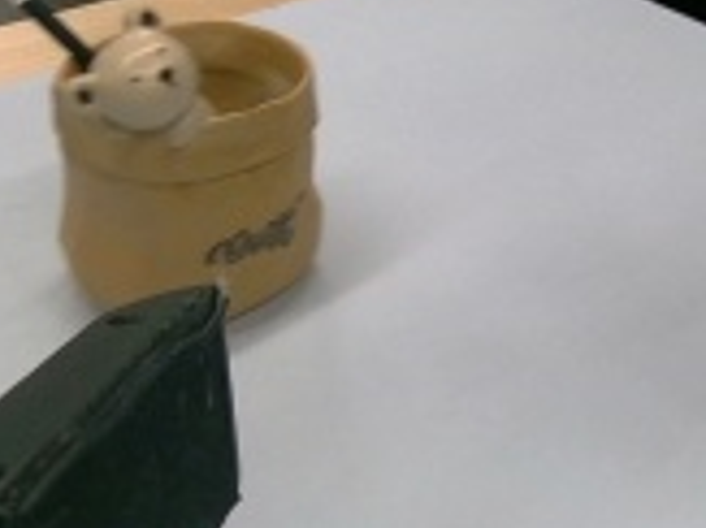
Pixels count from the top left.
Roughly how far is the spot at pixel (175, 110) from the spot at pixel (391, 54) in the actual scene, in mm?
around 244mm

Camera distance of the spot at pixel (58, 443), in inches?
around 2.8in

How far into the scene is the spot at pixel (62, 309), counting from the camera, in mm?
around 335mm

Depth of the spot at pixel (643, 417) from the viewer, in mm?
around 292mm

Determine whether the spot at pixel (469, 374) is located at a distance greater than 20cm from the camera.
yes

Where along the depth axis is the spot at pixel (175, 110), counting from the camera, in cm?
around 26.9cm

